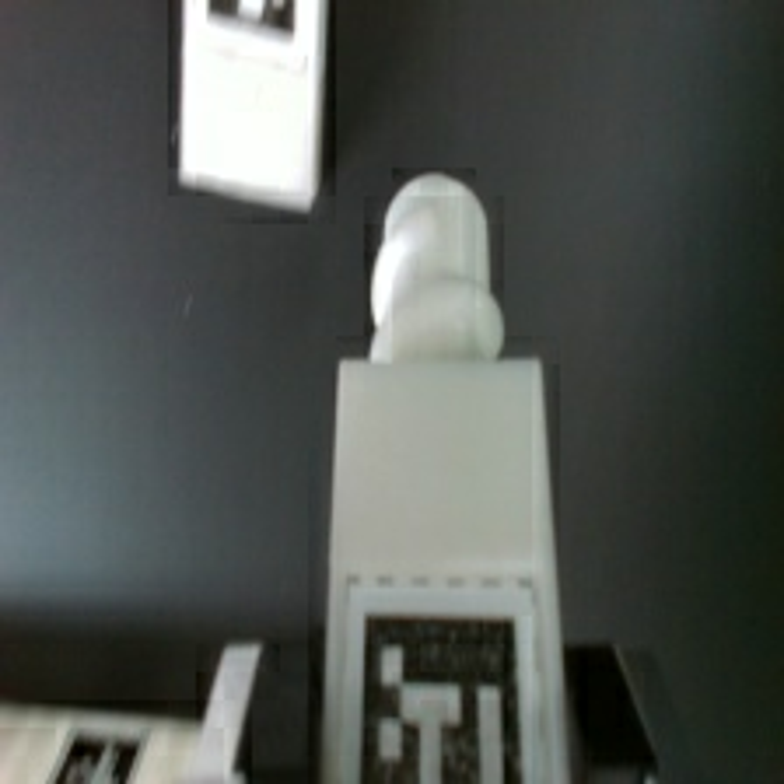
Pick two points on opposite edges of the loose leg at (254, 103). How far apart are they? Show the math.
Actual size ≈ 3.2 cm
Edge pixels: (179, 100), (318, 107)
Size in the image = √((318 − 179)² + (107 − 100)²) = 139 px
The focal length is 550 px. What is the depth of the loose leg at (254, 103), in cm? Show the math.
Distance from the camera = focal length × actual size / size in the image = 550 × 3.2 / 139 = 12.7 cm
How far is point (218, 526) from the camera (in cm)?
17.4
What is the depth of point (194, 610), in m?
0.178
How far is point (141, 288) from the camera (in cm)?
16.2
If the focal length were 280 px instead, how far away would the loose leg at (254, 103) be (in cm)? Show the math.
Distance from the camera = focal length × actual size / size in the image = 280 × 3.2 / 139 = 6.4 cm
